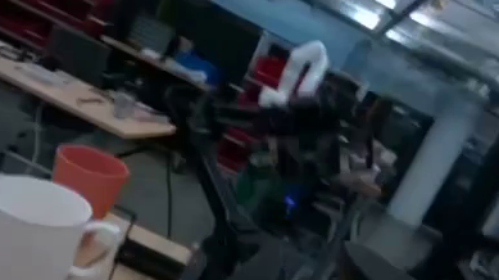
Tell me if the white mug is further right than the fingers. Nope
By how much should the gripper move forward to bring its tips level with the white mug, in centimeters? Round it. 20 centimetres
